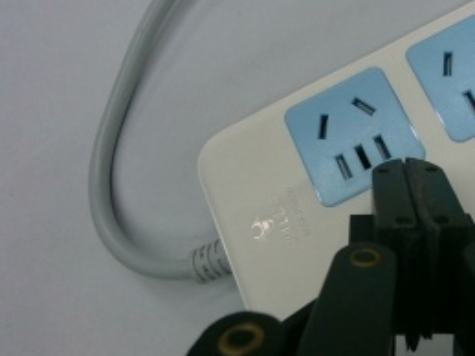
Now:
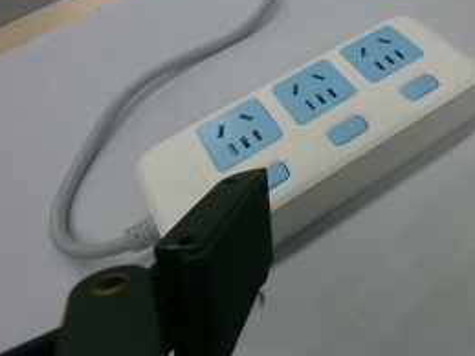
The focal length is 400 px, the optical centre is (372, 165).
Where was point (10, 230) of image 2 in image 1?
[44, 187]
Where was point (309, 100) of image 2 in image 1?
[471, 91]
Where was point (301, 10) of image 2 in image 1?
out of view
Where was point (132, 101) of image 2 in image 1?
[178, 2]
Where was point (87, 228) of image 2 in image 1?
[136, 207]
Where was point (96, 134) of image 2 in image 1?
[133, 59]
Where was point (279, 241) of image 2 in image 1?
hidden
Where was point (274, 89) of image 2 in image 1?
[409, 53]
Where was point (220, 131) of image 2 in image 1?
[322, 125]
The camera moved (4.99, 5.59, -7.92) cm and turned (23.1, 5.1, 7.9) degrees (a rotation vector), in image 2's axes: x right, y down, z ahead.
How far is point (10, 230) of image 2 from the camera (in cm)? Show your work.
Match in image 1: (44, 187)
Lens distortion: small
Without the rotation = (44, 187) rotated by (-23.1, -5.1, -7.9) degrees = (-57, 435)
Parallax in y = 435 - 230 = 205 px
Pixels from centre = 435 - 165 = 270 px
Depth = (focal length · move down - pixels from centre · move ahead) / parallax = (400 · 5.59 - 270 · (-7.92)) / 205 = (2236 - (-2138.4)) / 205 = 4374.4 / 205 = 21.3 cm
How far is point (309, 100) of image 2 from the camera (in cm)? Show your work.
Match in image 1: (471, 91)
Lens distortion: small
Without the rotation = (471, 91) rotated by (-23.1, -5.1, -7.9) degrees = (434, 244)
Parallax in y = 244 - 100 = 144 px
Pixels from centre = 244 - 165 = 79 px
Depth = (focal length · move down - pixels from centre · move ahead) / parallax = (400 · 5.59 - 79 · (-7.92)) / 144 = (2236 - (-625.68)) / 144 = 2861.68 / 144 = 19.9 cm
